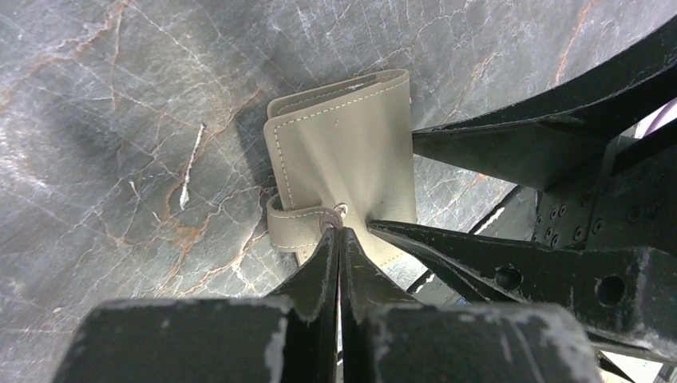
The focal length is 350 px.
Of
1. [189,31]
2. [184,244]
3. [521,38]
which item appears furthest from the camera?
[521,38]

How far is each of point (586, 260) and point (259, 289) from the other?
13.8cm

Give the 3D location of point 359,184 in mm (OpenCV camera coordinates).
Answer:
(7, -4, 163)

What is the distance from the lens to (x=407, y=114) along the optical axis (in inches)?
6.65

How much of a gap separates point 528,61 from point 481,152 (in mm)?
126

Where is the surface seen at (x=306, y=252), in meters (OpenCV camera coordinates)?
(-0.017, 0.027, 0.158)

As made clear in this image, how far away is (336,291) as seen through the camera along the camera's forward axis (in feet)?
0.29

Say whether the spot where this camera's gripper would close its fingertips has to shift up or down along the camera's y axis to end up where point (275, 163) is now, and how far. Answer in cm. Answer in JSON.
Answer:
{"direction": "up", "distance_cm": 3.0}

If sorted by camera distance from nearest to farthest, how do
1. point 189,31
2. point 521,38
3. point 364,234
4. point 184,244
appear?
1. point 189,31
2. point 184,244
3. point 364,234
4. point 521,38

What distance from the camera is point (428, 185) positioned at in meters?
0.23

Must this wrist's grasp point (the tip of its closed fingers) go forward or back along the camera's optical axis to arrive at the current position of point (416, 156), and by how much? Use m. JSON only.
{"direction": "forward", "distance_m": 0.059}

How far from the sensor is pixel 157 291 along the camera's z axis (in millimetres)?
142

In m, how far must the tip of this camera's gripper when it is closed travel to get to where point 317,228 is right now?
0.01

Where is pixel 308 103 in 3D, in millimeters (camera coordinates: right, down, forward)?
(-15, -39, 151)

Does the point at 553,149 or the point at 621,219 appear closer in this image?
the point at 621,219

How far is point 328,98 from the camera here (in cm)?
15.5

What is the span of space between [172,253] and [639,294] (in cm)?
15.0

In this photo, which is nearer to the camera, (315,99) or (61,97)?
(61,97)

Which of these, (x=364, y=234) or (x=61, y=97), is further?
(x=364, y=234)

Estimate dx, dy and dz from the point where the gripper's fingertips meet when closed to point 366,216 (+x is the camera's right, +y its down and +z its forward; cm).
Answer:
(1.4, -0.6, 2.7)

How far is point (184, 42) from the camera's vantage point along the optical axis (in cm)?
11.8

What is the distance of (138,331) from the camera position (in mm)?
32

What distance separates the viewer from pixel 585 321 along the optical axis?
8.6 cm

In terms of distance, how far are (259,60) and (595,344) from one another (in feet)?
0.47

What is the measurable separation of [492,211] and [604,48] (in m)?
0.19

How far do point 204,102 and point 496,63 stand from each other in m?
0.19

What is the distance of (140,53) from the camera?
0.367ft
